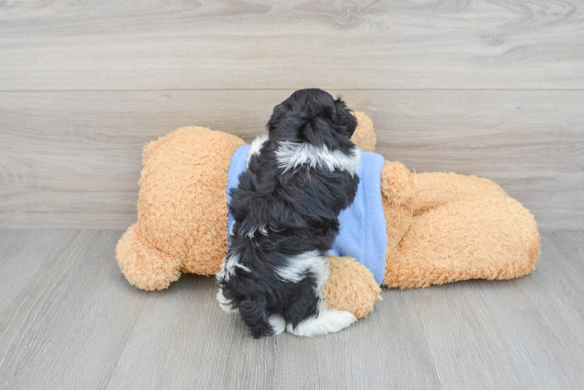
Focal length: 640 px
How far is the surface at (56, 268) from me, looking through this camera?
Depth: 827 mm.
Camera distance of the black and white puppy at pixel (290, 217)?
Roughly 648 mm.
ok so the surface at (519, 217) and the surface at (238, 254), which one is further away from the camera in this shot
The surface at (519, 217) is farther.
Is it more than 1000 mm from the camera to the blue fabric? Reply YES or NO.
NO
